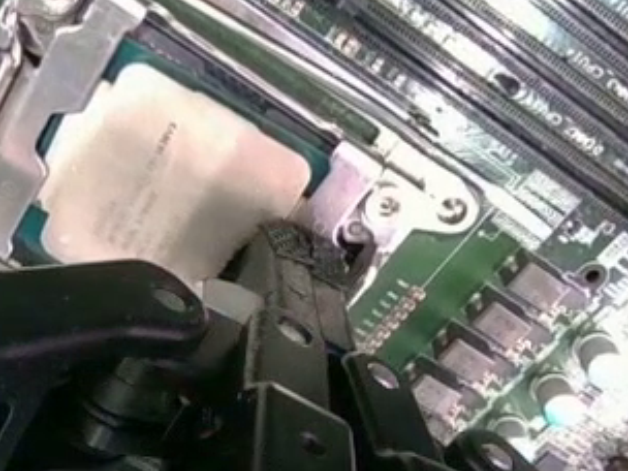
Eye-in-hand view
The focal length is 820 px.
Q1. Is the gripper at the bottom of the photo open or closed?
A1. The gripper looks closed, with its fingertips together.

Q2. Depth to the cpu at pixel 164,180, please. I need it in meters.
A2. 0.150

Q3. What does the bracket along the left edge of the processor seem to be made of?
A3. Silvery metal

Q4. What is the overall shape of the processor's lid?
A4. Square with rounded corners

